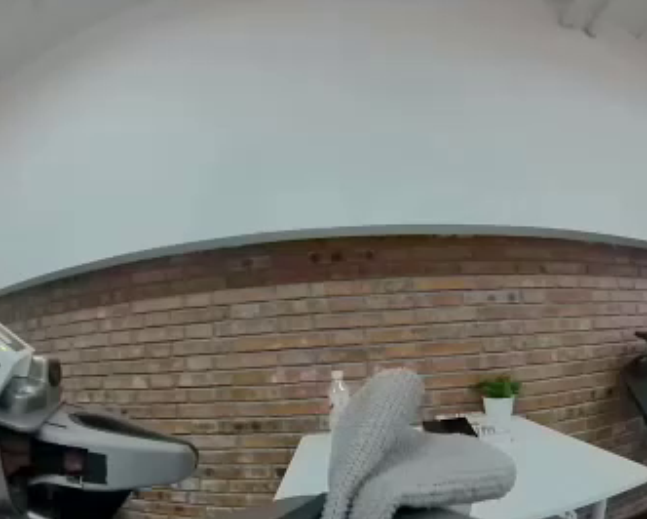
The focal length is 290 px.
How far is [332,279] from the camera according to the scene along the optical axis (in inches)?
41.66

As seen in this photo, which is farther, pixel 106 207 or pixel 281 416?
pixel 106 207

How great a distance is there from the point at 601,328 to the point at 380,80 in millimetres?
1348

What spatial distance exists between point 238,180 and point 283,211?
0.657ft

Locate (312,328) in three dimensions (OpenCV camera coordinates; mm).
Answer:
(-39, 239, 1009)

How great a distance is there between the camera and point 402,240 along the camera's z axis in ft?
3.568

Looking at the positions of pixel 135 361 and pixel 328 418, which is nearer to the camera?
pixel 328 418

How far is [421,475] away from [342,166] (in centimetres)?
101.8

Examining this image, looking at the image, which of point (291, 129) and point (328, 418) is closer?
point (328, 418)

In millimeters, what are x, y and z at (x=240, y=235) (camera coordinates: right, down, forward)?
(-267, -84, 970)

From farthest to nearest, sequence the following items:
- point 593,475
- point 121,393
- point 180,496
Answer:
point 121,393 → point 180,496 → point 593,475

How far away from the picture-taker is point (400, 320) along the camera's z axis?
99.8cm

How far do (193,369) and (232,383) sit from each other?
0.163 m

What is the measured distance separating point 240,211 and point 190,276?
1.114ft

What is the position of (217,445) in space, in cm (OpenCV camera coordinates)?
(-40.7, 65.7, 90.0)

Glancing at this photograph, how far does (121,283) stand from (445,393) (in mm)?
1351

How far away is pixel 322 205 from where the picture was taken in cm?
97.9

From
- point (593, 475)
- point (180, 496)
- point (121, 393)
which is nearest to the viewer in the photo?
point (593, 475)

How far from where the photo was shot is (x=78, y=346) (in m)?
1.058

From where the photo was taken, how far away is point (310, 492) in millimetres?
479

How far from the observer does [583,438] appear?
0.799 m

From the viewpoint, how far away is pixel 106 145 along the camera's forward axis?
111.1 cm

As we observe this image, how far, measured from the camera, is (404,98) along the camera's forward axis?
3.594ft
